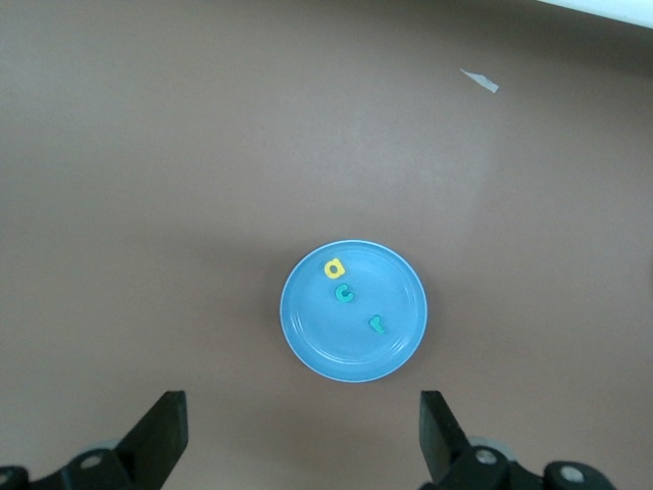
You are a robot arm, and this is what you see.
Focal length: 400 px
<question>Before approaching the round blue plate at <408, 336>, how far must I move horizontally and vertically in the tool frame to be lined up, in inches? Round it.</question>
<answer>right: 5, down: 4</answer>
